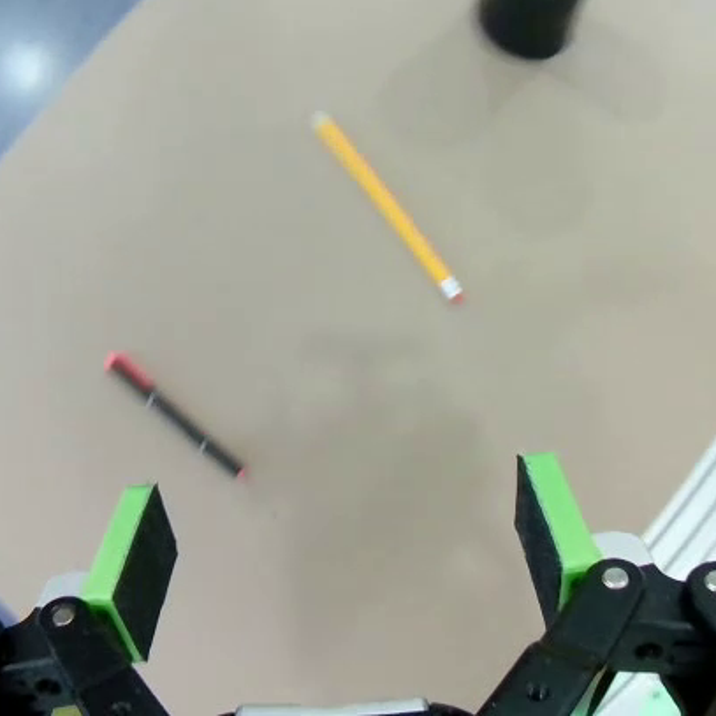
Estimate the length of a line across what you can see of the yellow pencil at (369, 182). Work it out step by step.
True span: about 18.1 cm
Edges: (315, 114), (461, 299)
Apparent span = sqrt((461 - 315)^2 + (299 - 114)^2) = 236 px
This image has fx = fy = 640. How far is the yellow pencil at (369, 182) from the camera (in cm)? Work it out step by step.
Distance = focal length * true span / apparent span = 640 * 18.1 / 236 = 49.1 cm
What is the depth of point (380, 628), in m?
0.434
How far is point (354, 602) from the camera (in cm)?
43.8
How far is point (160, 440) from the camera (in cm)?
46.7
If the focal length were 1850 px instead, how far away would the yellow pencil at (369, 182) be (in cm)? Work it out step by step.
Distance = focal length * true span / apparent span = 1850 * 18.1 / 236 = 141.9 cm
